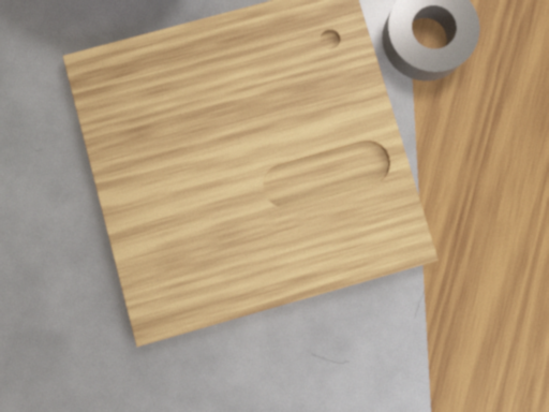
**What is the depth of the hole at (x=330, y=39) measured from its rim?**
Approximately 0.6 centimetres

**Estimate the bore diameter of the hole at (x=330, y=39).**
Approximately 1.5 centimetres

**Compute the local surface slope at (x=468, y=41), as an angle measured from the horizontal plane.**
Approximately 0°

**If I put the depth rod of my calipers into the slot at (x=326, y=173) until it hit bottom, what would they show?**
Approximately 0.6 centimetres

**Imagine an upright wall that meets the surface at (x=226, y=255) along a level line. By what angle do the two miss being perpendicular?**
Approximately 0°

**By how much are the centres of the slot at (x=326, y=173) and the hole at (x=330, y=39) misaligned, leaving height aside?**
Approximately 9.9 centimetres

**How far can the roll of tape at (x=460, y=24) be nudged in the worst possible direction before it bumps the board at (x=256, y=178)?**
Approximately 1.0 centimetres

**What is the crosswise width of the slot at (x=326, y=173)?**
Approximately 3.2 centimetres

